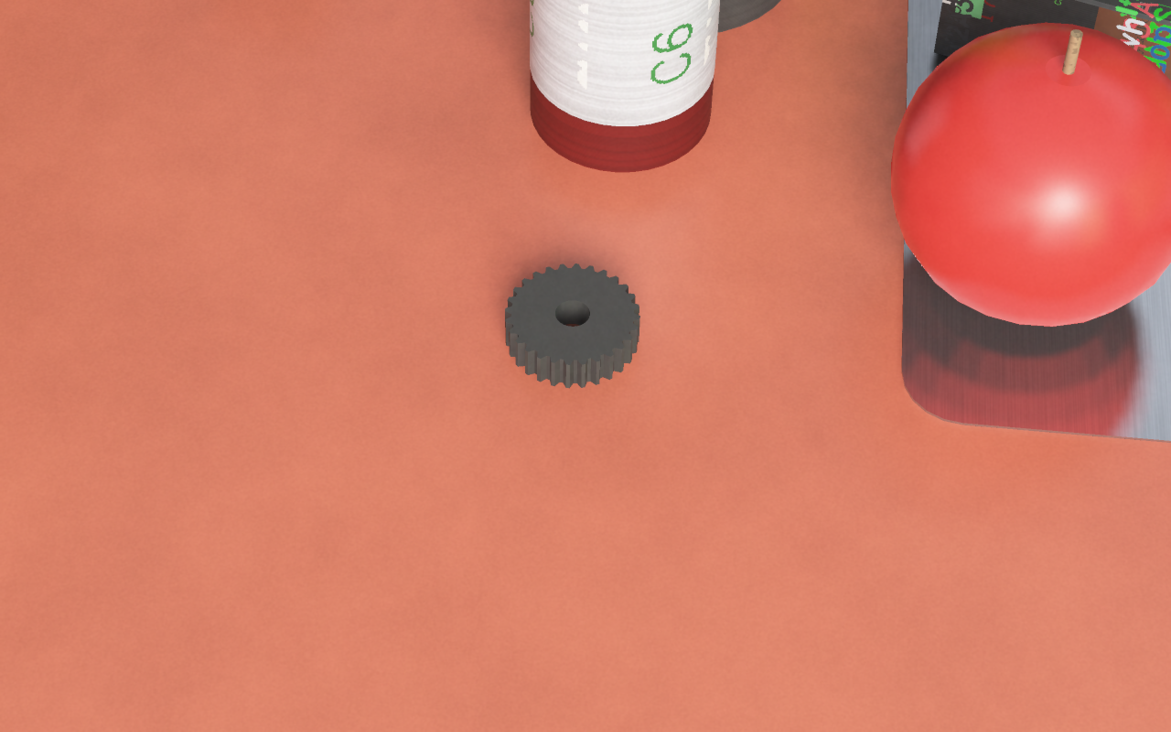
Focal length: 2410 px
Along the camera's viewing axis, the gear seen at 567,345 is 0.518 meters out.
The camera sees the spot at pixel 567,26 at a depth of 0.534 meters.
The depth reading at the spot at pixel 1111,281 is 0.500 meters.
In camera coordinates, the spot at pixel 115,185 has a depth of 0.558 meters.
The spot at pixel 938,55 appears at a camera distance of 0.590 meters.
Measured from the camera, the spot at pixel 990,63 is 0.503 meters away.
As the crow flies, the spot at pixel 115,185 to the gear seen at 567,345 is 0.118 meters.
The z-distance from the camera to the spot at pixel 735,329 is 0.532 meters.
